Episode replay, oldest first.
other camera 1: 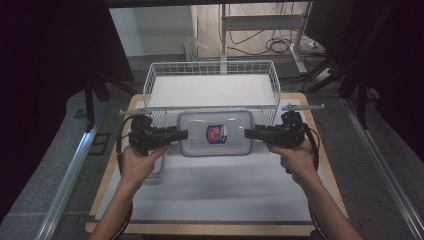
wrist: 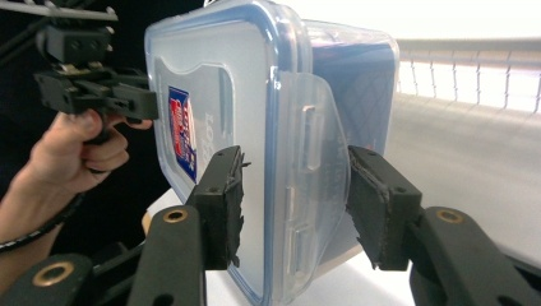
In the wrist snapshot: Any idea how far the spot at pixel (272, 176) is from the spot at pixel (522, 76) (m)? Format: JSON {"answer_m": 0.365}
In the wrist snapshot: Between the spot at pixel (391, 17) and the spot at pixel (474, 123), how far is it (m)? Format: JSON {"answer_m": 0.203}
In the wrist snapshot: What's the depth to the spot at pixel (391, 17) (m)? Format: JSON {"answer_m": 0.412}
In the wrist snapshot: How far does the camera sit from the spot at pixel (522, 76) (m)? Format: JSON {"answer_m": 0.305}
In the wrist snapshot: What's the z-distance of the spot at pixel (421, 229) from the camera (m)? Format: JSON {"answer_m": 0.067}
